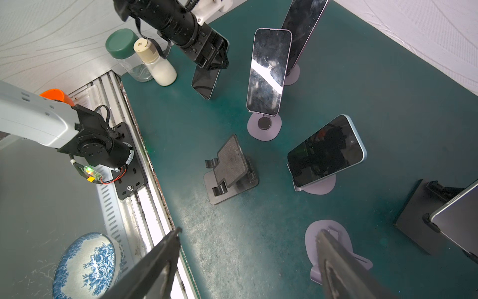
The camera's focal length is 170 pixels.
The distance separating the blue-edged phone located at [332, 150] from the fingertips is 21.5 cm.
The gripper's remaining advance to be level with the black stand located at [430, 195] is 17.7 cm.
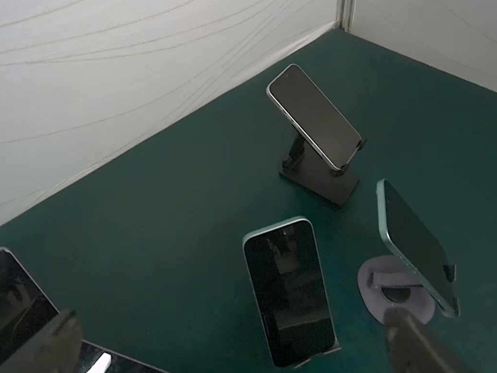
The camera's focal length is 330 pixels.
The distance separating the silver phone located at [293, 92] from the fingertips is 38.8 cm.
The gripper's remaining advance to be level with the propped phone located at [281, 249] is 17.5 cm.
